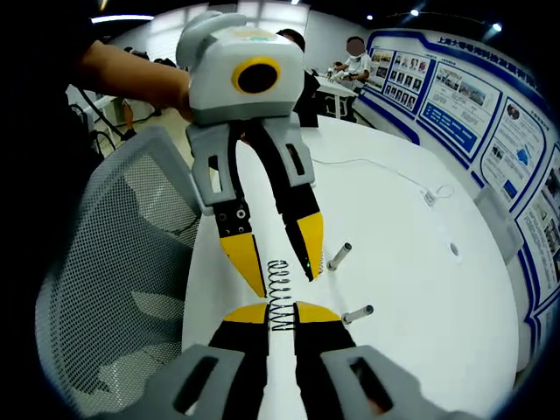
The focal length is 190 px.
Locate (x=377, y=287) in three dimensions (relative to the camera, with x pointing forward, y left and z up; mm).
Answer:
(247, -148, -112)

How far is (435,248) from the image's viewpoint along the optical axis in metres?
0.32

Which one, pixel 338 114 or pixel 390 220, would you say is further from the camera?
pixel 338 114

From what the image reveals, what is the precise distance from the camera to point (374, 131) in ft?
2.42

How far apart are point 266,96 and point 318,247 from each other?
108 millimetres

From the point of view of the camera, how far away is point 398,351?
0.581ft

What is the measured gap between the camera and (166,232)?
0.853 feet

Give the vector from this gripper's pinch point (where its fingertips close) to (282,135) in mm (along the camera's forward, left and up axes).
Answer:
(0, 5, 121)

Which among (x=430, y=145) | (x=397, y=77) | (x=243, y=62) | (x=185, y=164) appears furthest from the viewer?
(x=397, y=77)

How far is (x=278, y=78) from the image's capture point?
86mm

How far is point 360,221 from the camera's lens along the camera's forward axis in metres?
0.33

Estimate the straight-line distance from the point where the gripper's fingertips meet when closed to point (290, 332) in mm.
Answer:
106

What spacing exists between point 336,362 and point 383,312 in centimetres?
23.9

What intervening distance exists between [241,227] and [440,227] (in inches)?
20.70

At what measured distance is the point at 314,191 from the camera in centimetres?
36.9

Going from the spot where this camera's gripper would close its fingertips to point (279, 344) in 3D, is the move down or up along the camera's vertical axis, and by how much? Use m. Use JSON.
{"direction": "down", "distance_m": 0.092}

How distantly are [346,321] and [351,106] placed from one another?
110.49 inches

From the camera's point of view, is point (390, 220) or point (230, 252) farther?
point (390, 220)

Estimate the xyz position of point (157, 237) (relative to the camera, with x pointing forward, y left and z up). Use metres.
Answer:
(0.241, 0.198, -0.033)

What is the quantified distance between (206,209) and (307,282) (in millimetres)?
178

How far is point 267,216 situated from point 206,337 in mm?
209

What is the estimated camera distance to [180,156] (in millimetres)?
265

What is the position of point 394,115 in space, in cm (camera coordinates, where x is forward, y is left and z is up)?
(247.7, -197.0, 178.8)

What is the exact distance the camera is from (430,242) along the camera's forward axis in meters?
0.33

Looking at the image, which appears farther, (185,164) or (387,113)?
(387,113)

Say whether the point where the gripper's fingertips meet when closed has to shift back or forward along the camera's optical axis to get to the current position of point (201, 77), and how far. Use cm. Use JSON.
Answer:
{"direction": "back", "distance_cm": 5.3}

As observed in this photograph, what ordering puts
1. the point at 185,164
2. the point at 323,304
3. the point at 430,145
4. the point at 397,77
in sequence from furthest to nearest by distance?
the point at 397,77 → the point at 430,145 → the point at 185,164 → the point at 323,304
